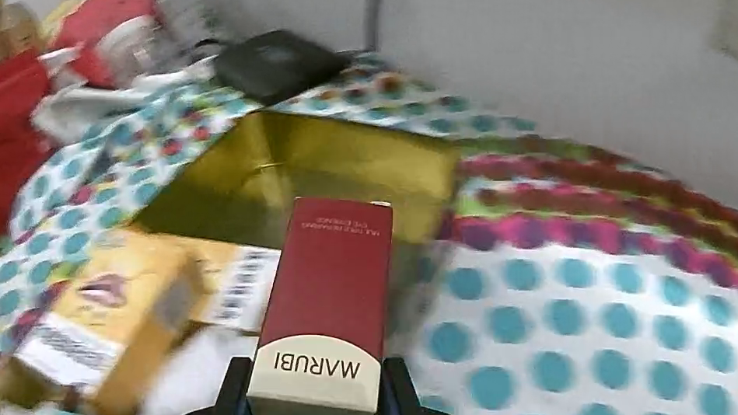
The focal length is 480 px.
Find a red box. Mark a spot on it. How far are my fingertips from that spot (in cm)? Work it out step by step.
Where the fingertips would meet: pixel (319, 381), depth ≈ 12.9 cm
Red box: pixel (319, 352), depth ≈ 10.4 cm
Ahead = object depth - fingertip depth = 10.4 - 12.9 = -2.5 cm
Right of the fingertips ≈ 0.0 cm
Down from the fingertips ≈ -1.4 cm
Distance = sqrt(ahead^2 + right^2 + down^2) = sqrt((-2.5)^2 + 0.0^2 + (-1.4)^2) = 2.9 cm
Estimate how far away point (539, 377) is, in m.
0.210
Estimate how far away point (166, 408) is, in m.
0.169
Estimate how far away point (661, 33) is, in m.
0.243
